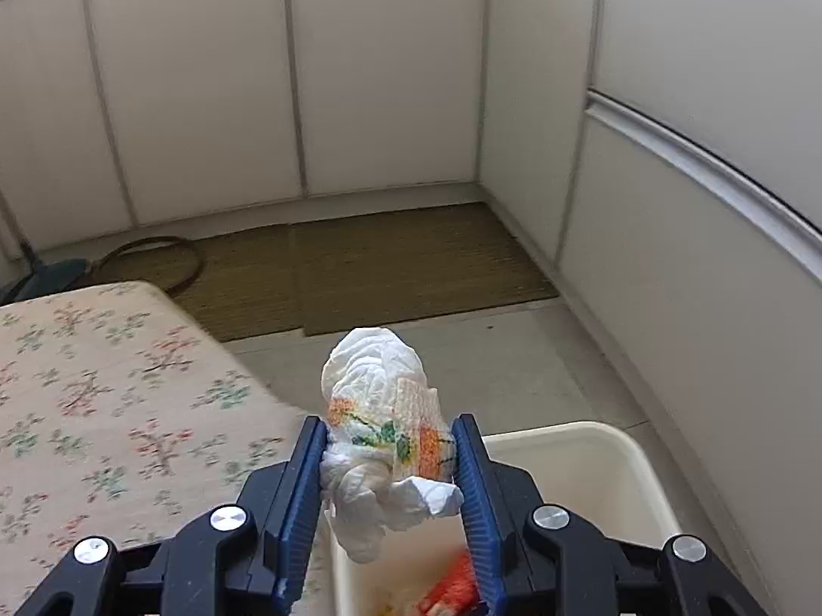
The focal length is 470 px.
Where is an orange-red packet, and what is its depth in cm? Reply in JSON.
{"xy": [450, 586], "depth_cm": 38.4}
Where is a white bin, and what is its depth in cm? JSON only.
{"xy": [641, 467], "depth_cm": 28.8}
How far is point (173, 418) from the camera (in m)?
0.335
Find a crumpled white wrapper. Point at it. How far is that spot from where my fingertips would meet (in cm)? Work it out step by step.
Where the fingertips would meet: pixel (394, 445), depth ≈ 12.9 cm
Crumpled white wrapper: pixel (378, 415), depth ≈ 10.9 cm
Ahead = object depth - fingertip depth = 10.9 - 12.9 = -2.0 cm
Right of the fingertips ≈ -0.4 cm
Down from the fingertips ≈ -1.3 cm
Total distance = √(ahead² + right² + down²) = √((-2.0)² + (-0.4)² + (-1.3)²) = 2.4 cm
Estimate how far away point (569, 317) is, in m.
0.818
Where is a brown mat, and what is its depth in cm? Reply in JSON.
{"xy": [366, 272], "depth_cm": 92.7}
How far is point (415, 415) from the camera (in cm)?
10.9
